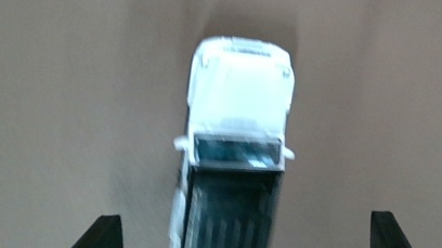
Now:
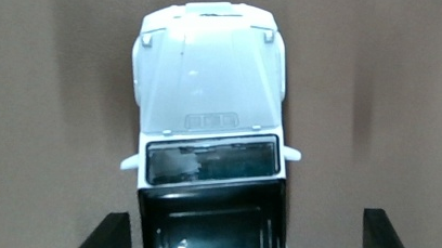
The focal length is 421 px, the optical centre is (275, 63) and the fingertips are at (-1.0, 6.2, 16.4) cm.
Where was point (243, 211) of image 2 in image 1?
[252, 185]
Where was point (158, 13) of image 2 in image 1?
[211, 42]
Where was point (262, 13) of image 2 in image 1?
[283, 53]
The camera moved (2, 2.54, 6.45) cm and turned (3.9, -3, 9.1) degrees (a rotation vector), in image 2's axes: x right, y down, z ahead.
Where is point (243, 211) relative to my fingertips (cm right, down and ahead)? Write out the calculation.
Same point in image 1: (252, 185)
Lens distortion: small
Corrected for the turn = (252, 185) rotated by (-3.9, 3, -9.1) degrees = (296, 217)
Parallax in x = 296 - 243 = 53 px
Pixels from centre = 296 - 275 = 21 px
Depth = (focal length · move right - pixels from centre · move ahead) / parallax = (421 · 2 - 21 · 6.45) / 53 = (842 - 135.45) / 53 = 706.55 / 53 = 13.3 cm
Right of the camera = (x - centre x) · depth / focal length = (243 - 275) · 13.3 / 421 = -1.0 cm
Down from the camera = (y - centre y) · depth / focal length = (211 - 63) · 13.3 / 421 = 4.7 cm
From the fingertips = (right, down, depth) - fingertips = (-1.0, 4.7, 13.3) - (-1.0, 6.2, 16.4) = (0.0, -1.5, -3.1) cm
Is that point where the fingertips would close? maybe
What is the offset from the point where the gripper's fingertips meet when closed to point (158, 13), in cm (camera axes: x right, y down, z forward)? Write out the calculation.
Same point in image 1: (211, 42)
Lens distortion: small
Corrected for the turn = (211, 42) rotated by (-3.9, 3, -9.1) degrees = (233, 79)
Parallax in x = 233 - 158 = 75 px
Pixels from centre = 233 - 275 = -42 px
Depth = (focal length · move right - pixels from centre · move ahead) / parallax = (421 · 2 - (-42) · 6.45) / 75 = (842 - (-270.9)) / 75 = 1112.9 / 75 = 14.8 cm
Right of the camera = (x - centre x) · depth / focal length = (158 - 275) · 14.8 / 421 = -4.1 cm
Down from the camera = (y - centre y) · depth / focal length = (13 - 63) · 14.8 / 421 = -1.8 cm
From the fingertips = (right, down, depth) - fingertips = (-4.1, -1.8, 14.8) - (-1.0, 6.2, 16.4) = (-3.1, -8.0, -1.6) cm
Is that point where the fingertips would close? no
